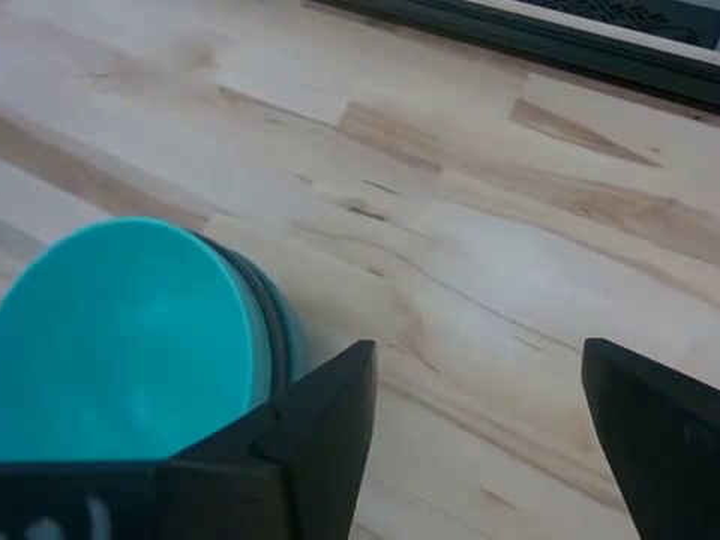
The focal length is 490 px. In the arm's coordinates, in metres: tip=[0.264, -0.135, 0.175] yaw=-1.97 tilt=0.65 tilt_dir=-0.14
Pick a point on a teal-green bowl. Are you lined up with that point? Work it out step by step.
Teal-green bowl: at (123, 362)
Where the gripper would land if it went straight down: (512, 385)
Gap right in the picture ≈ -0.205 m
Gap up in the picture ≈ 0.010 m
Picture right, in the arm's axes = (cos(yaw), sin(yaw)) = (cos(-1.97), sin(-1.97)) = (-0.389, -0.921)
Picture up, in the arm's axes = (-sin(yaw), cos(yaw)) = (0.921, -0.389)
Move = gap right × picture right + gap up × picture up = -0.205 × (-0.389, -0.921) + 0.010 × (0.921, -0.389) = (0.089, 0.185) m
New position = tip + move = (0.264, -0.135) + (0.089, 0.185) = (0.353, 0.050) m
Distance to move = √(0.089² + 0.185²) = 0.205 m
Lined up (within 0.02 m)? 0.205 ≥ 0.02, so no
